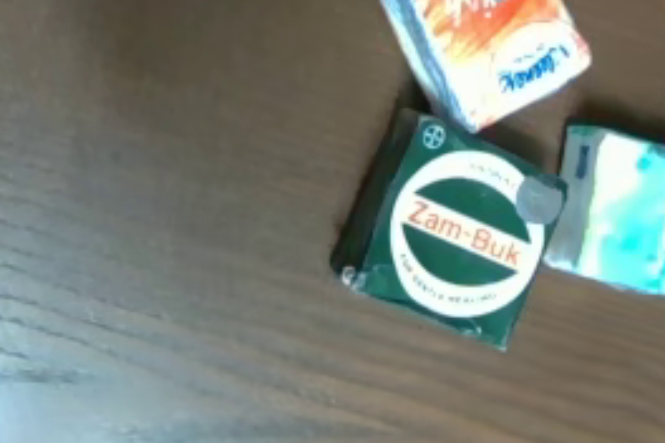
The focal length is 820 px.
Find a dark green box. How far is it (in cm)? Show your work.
Pixel: (454, 215)
Opposite edges: (364, 191), (539, 262)
Size in the image = sqrt((539 - 364)**2 + (262 - 191)**2) = 189 px
Physical size ~ 6.5 cm
Distance = focal length * physical size / size in the image = 820 * 6.5 / 189 = 28.2 cm
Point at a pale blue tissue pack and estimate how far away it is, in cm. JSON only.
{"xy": [656, 232], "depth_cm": 28.8}
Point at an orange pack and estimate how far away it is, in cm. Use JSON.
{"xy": [482, 26], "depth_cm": 26.9}
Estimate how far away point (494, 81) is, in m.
0.27
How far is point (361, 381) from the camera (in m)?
0.29
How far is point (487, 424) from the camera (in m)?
0.30
